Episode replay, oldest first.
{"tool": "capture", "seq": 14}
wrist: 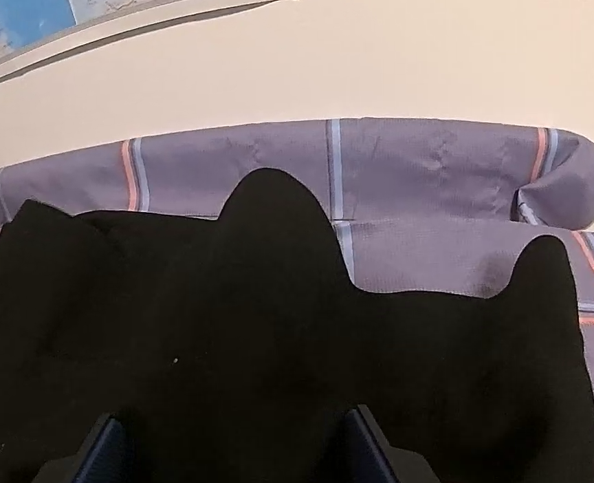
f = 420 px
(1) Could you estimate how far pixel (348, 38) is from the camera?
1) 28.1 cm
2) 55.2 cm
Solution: 1) 28.1 cm
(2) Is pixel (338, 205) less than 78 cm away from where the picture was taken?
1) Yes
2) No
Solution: 1) Yes
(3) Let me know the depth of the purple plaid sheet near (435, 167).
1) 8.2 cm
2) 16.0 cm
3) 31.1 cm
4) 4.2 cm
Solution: 3) 31.1 cm
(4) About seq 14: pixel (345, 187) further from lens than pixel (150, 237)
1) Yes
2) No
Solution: 1) Yes
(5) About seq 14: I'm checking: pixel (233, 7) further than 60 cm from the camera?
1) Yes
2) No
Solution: 2) No
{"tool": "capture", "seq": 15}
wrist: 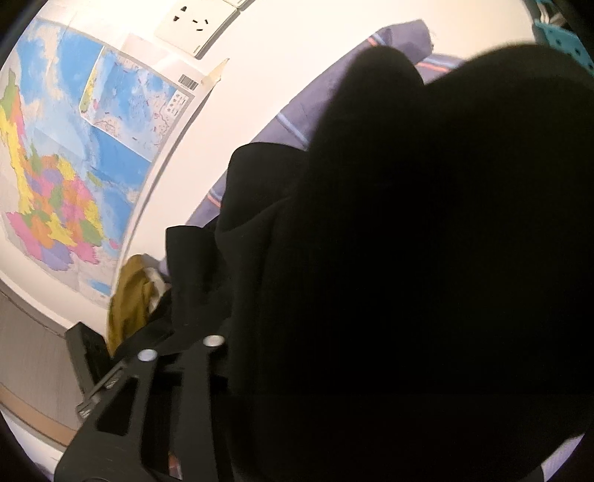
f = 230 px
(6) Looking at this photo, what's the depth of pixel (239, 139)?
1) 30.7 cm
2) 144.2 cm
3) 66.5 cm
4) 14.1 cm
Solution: 1) 30.7 cm
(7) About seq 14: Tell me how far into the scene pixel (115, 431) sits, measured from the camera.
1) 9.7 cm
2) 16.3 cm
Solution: 1) 9.7 cm
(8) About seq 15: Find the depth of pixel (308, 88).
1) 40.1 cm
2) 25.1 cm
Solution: 2) 25.1 cm
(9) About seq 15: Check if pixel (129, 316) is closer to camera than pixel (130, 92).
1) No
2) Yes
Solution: 1) No
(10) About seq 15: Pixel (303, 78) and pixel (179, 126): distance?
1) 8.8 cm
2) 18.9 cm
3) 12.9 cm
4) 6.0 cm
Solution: 2) 18.9 cm
